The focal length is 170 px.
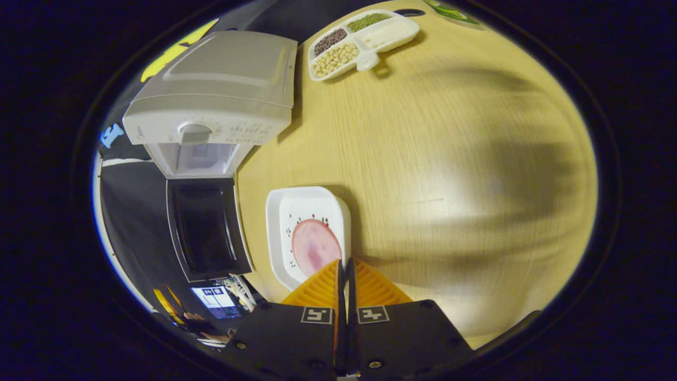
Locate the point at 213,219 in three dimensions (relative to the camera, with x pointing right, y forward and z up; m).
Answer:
(-0.374, 0.395, -0.084)

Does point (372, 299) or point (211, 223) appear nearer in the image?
point (372, 299)

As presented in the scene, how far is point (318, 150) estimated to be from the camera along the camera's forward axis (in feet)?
0.558

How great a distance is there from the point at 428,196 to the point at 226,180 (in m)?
0.531

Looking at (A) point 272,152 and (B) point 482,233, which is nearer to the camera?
(B) point 482,233

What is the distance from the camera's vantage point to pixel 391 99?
0.351 feet

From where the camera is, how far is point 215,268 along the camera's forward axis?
33.9 centimetres

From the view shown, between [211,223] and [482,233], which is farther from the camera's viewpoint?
[211,223]

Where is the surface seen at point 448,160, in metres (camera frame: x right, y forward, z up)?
(0.066, 0.086, 0.023)

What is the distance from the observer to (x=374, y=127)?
121 millimetres

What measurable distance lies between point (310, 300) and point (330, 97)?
0.654 ft

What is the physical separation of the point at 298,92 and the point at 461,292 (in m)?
0.310

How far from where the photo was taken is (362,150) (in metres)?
0.132

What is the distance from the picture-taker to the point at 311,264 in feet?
0.560

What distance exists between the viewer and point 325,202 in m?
0.159

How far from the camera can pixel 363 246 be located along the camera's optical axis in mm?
135

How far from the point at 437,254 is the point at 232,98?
0.242 m
